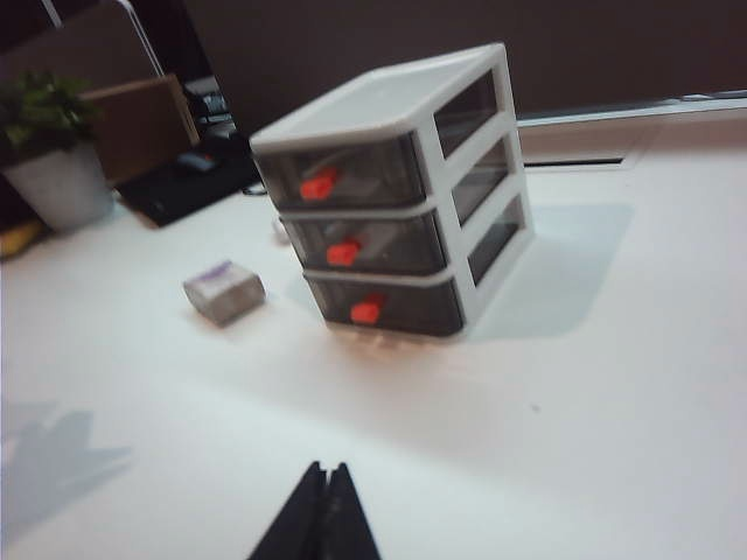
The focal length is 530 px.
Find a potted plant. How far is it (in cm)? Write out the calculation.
Pixel: (54, 163)
Endpoints: (36, 72), (64, 229)
Apparent span = sqrt((64 - 36)^2 + (229 - 72)^2) = 159 px
True span: about 26.6 cm
Distance = focal length * true span / apparent span = 530 * 26.6 / 159 = 88.7 cm
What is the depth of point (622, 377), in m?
0.301
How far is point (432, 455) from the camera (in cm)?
29.3
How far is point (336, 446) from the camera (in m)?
0.321
